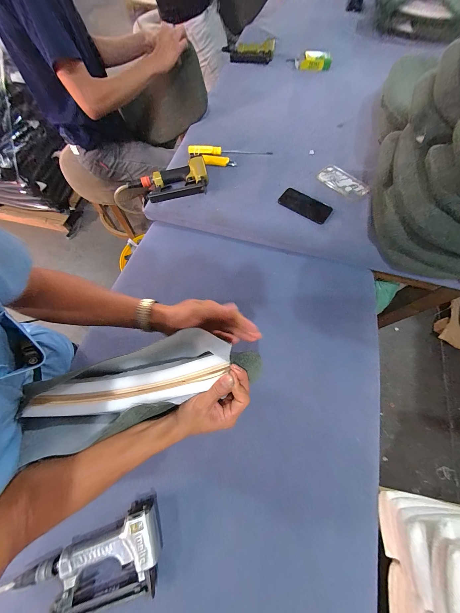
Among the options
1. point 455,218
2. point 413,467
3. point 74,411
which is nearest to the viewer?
point 74,411

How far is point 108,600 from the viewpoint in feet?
1.240

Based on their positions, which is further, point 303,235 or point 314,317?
point 303,235

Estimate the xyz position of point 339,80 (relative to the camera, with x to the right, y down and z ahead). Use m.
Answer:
(0.460, -0.956, 0.911)

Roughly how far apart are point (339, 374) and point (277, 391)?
0.155m

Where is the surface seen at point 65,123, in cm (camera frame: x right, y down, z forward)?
(-64.7, -71.8, 84.7)

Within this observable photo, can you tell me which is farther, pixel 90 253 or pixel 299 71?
pixel 90 253

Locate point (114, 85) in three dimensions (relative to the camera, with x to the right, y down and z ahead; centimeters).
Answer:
(-35.6, -67.9, 66.2)

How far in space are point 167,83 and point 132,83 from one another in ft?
0.419

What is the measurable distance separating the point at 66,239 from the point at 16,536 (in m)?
1.862

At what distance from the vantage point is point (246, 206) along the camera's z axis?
67.3cm

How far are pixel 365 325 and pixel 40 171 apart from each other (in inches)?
80.28

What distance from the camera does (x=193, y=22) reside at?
3.384ft

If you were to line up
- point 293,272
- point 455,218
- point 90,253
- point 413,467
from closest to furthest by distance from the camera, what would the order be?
point 455,218 → point 293,272 → point 413,467 → point 90,253

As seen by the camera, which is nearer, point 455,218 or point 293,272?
point 455,218

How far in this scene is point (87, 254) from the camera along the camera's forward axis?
1.674m

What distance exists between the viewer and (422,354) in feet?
4.183

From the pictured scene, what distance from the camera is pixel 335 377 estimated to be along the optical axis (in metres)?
0.519

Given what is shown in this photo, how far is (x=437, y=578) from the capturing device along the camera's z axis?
0.678 metres

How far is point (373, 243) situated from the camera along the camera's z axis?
2.041ft

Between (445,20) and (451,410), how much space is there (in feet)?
6.186

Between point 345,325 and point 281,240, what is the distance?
30.1cm

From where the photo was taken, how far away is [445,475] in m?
1.072
